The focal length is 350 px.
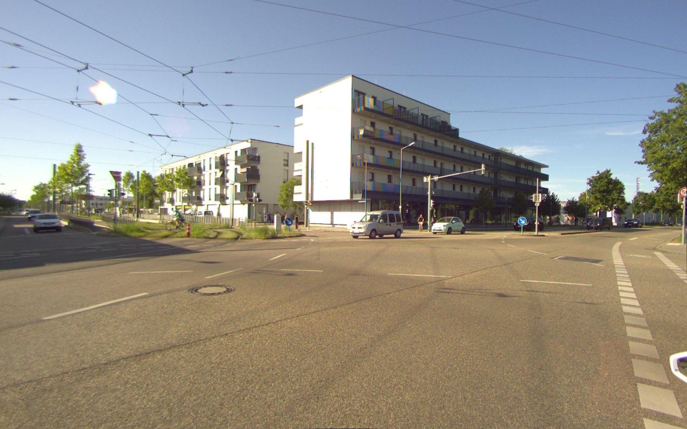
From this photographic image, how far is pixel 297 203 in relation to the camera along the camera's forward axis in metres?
52.8

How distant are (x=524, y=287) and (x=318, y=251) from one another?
616 centimetres

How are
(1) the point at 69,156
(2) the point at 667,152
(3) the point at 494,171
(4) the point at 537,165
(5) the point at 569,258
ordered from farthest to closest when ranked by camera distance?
(4) the point at 537,165
(3) the point at 494,171
(1) the point at 69,156
(2) the point at 667,152
(5) the point at 569,258

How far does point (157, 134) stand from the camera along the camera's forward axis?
20249mm

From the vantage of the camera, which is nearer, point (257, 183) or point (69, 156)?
point (69, 156)

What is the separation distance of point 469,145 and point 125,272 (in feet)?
188

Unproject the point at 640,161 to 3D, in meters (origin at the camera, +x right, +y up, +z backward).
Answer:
(27.63, 4.97, -33.03)

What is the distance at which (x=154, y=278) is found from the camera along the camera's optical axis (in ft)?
24.2

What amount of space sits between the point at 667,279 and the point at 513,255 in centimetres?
415

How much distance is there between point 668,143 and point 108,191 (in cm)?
4581

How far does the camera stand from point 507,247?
14553 mm

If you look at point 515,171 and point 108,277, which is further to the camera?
point 515,171

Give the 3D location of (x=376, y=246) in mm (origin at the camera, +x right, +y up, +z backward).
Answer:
(1143, -1046, -13023)

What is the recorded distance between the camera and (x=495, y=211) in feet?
235

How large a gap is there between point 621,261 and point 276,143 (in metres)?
55.9

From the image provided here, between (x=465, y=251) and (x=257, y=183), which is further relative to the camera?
(x=257, y=183)

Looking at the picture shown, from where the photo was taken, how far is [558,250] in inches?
547

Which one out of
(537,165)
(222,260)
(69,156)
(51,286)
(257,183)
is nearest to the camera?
(51,286)

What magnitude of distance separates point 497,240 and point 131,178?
257ft

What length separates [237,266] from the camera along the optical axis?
8.70m

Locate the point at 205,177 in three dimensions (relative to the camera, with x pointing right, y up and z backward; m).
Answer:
(-28.02, 7.59, -70.27)

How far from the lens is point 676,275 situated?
868 centimetres

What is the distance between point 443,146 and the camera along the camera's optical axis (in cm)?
5242
